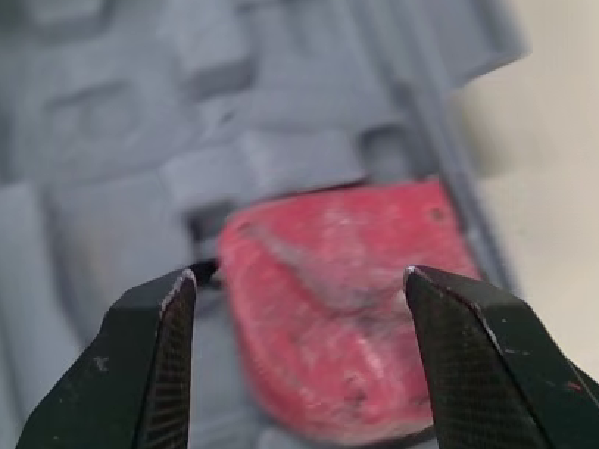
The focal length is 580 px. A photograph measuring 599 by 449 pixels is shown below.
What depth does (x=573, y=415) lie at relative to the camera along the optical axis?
2.50 inches

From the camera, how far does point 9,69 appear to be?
5.86 inches

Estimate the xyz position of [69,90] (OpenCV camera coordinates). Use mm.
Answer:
(-62, -36, 151)

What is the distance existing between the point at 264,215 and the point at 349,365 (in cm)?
4.0

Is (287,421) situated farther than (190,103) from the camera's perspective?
No

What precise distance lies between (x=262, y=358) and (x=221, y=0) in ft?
0.330

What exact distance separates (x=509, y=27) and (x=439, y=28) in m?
0.017

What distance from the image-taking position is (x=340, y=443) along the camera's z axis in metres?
0.124

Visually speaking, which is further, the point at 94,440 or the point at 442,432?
the point at 442,432

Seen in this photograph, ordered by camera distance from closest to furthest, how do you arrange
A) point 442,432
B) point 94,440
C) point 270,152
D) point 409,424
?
point 94,440 < point 442,432 < point 409,424 < point 270,152

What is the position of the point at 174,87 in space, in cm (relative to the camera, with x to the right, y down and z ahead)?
(-3.4, -3.7, 15.4)

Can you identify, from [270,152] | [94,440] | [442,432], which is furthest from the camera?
[270,152]

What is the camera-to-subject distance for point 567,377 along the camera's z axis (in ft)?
0.222

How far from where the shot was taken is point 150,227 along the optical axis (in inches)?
5.57

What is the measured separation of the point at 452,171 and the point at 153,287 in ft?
0.290

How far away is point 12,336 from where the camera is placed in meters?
0.122

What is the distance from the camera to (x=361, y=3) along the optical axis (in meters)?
0.165

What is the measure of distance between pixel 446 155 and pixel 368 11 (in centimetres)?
4.7

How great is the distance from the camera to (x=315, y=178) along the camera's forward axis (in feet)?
0.480

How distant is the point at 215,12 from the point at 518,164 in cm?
9.8

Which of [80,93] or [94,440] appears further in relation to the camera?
[80,93]

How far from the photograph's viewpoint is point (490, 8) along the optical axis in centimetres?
14.9

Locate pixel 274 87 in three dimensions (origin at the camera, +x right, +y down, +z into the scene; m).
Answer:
(-0.007, -0.037, 0.158)
